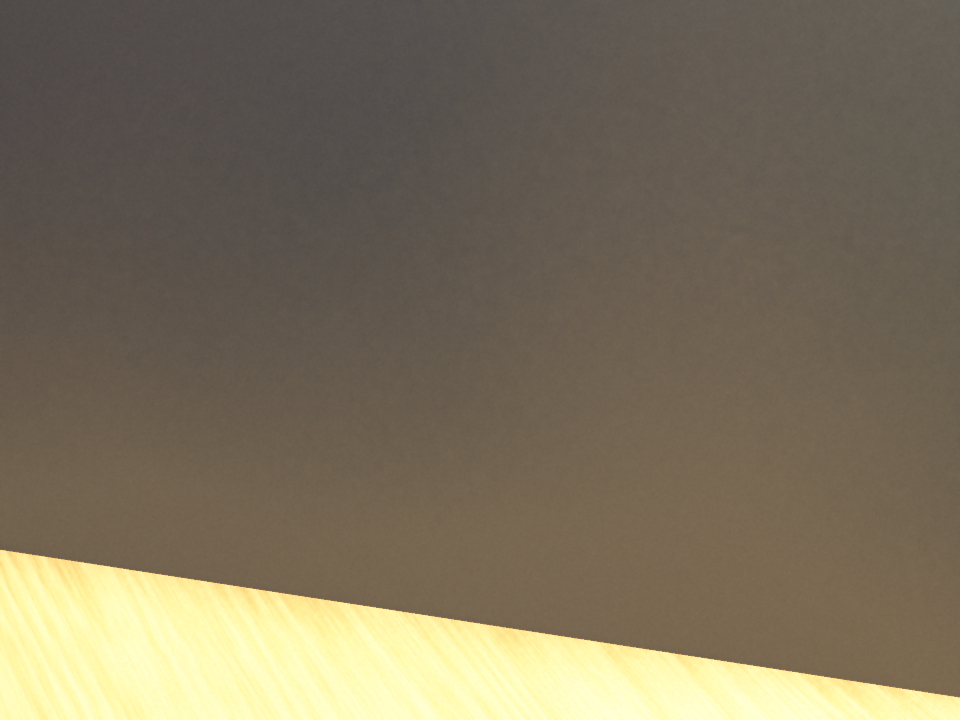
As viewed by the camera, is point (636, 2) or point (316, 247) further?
point (316, 247)

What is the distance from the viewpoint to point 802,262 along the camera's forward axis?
0.887 ft

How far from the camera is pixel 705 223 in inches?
10.62

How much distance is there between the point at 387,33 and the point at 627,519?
0.125 meters

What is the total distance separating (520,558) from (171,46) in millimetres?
143

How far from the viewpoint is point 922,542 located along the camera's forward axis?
0.305m

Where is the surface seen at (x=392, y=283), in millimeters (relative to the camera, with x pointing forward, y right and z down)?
(294, -18, -16)

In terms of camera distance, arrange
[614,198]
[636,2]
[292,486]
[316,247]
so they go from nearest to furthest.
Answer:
[636,2] → [614,198] → [316,247] → [292,486]

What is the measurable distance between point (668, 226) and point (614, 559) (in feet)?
0.301

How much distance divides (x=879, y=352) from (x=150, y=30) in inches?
6.20

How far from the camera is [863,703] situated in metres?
0.329

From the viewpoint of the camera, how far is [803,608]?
32.4 centimetres

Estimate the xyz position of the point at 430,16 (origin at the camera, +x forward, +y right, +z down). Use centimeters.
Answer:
(25.6, -0.9, -6.3)

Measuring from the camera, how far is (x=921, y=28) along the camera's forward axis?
0.784ft

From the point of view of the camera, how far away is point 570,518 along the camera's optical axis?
1.058ft

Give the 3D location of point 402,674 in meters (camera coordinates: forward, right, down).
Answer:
(0.336, -0.019, 0.076)

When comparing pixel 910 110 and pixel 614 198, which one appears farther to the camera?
pixel 614 198

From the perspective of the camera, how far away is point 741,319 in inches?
11.06

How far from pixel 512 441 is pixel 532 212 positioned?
6.0 centimetres

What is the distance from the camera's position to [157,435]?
0.334m

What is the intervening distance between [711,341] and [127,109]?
128mm

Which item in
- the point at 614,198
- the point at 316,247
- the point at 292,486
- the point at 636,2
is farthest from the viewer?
the point at 292,486
